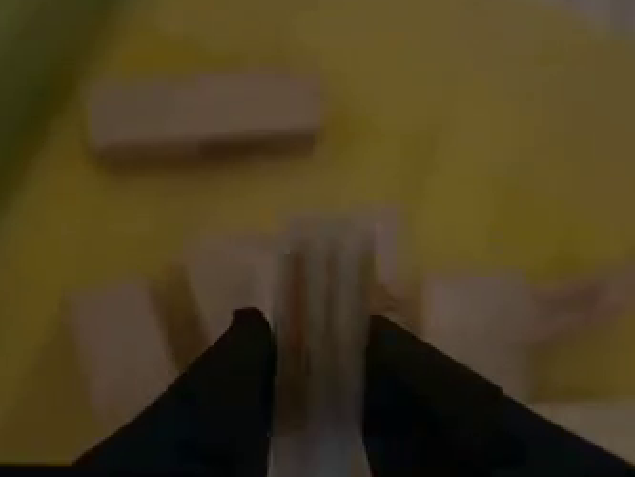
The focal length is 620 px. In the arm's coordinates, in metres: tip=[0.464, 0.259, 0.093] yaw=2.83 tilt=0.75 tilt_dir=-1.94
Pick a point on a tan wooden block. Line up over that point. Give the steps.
Tan wooden block: pixel (130, 373)
Spot straight below the gripper: (284, 406)
Offset right in the picture ≈ -0.044 m
Offset up in the picture ≈ 0.005 m
Picture right, in the arm's axes = (cos(yaw), sin(yaw)) = (cos(2.83), sin(2.83)) = (-0.952, 0.307)
Picture up, in the arm's axes = (-sin(yaw), cos(yaw)) = (-0.307, -0.952)
Move = offset right * picture right + offset up * picture up = -0.044 * (-0.952, 0.307) + 0.005 * (-0.307, -0.952) = (0.040, -0.018) m
New position = tip + move = (0.464, 0.259) + (0.040, -0.018) = (0.504, 0.241) m
Distance to move = sqrt(0.040^2 + (-0.018)^2) = 0.044 m
Lined up to begin with (within 0.02 m)? 0.044 >= 0.02, so no
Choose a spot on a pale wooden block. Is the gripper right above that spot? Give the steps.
Pale wooden block: pixel (193, 115)
Spot straight below the gripper: (284, 406)
Offset right in the picture ≈ -0.030 m
Offset up in the picture ≈ 0.087 m
Picture right, in the arm's axes = (cos(yaw), sin(yaw)) = (cos(2.83), sin(2.83)) = (-0.952, 0.307)
Picture up, in the arm's axes = (-sin(yaw), cos(yaw)) = (-0.307, -0.952)
Move = offset right * picture right + offset up * picture up = -0.030 * (-0.952, 0.307) + 0.087 * (-0.307, -0.952) = (0.002, -0.092) m
New position = tip + move = (0.464, 0.259) + (0.002, -0.092) = (0.466, 0.167) m
Distance to move = sqrt(0.002^2 + (-0.092)^2) = 0.092 m
Lined up (within 0.02 m)? 0.092 >= 0.02, so no
